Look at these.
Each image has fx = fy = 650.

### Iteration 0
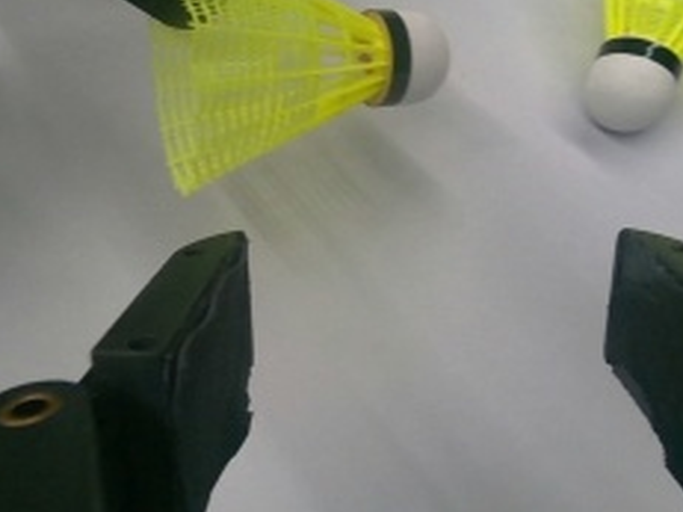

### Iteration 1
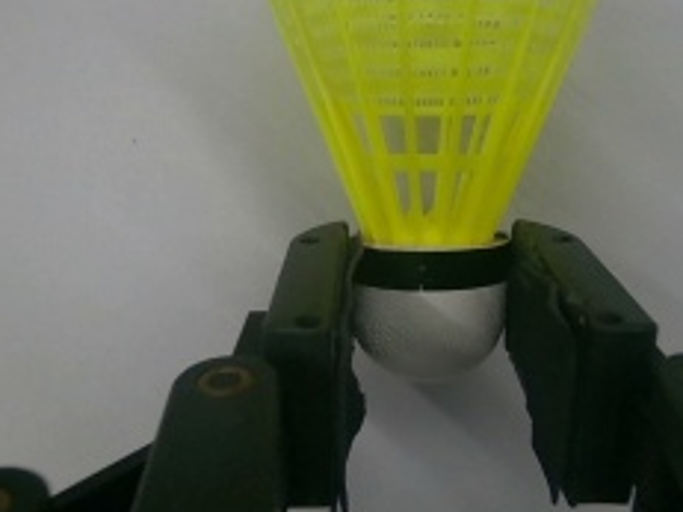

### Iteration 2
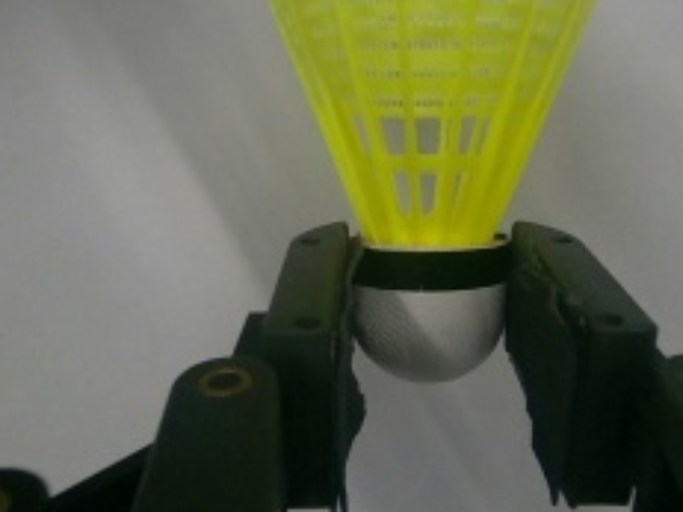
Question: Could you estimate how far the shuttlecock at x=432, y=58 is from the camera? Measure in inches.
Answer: 2.9 inches

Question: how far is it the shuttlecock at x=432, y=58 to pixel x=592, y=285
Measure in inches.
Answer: 1.3 inches

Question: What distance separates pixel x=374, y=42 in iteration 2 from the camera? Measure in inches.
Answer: 2.9 inches

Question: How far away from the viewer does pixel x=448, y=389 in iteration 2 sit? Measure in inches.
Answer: 5.7 inches

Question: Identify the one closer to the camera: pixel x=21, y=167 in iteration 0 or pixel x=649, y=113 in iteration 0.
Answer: pixel x=649, y=113 in iteration 0

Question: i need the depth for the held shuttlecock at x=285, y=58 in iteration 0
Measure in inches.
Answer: 6.4 inches

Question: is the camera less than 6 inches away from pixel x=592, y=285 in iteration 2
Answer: yep

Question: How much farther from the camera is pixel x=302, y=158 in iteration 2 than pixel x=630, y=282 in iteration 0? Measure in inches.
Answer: 2.4 inches

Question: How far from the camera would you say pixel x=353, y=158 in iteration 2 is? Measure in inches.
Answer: 3.2 inches

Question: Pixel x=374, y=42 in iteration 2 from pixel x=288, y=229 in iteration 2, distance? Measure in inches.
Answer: 3.3 inches

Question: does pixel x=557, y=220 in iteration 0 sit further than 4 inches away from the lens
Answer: yep

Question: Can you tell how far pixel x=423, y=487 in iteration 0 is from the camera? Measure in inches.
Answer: 6.4 inches

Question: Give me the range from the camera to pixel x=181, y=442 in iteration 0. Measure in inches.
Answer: 2.8 inches

